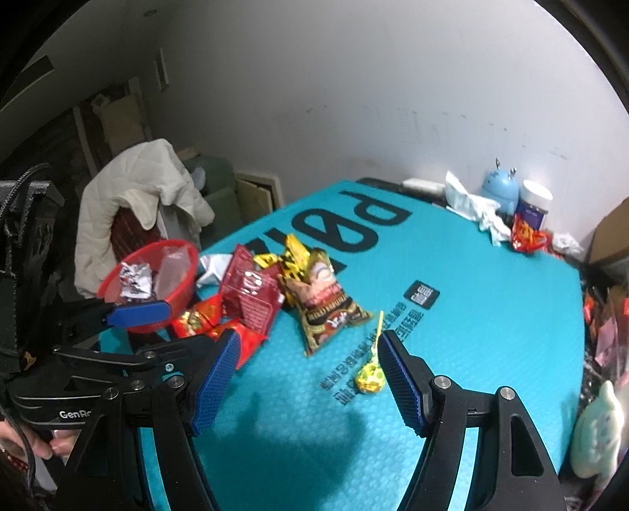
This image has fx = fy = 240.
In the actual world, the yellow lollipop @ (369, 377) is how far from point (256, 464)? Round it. 13 centimetres
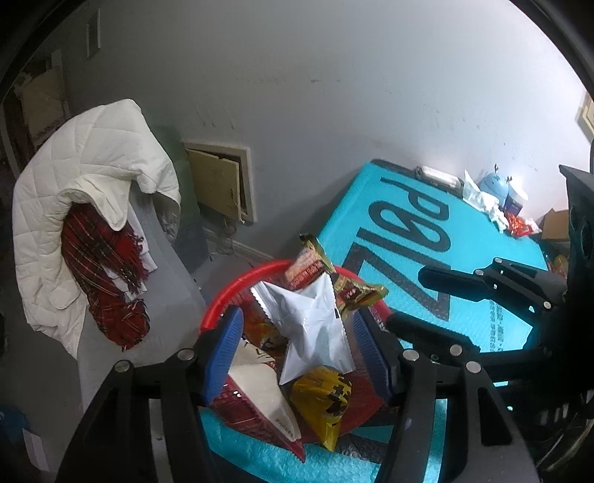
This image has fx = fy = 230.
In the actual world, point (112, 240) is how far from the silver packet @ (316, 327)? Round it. 51 centimetres
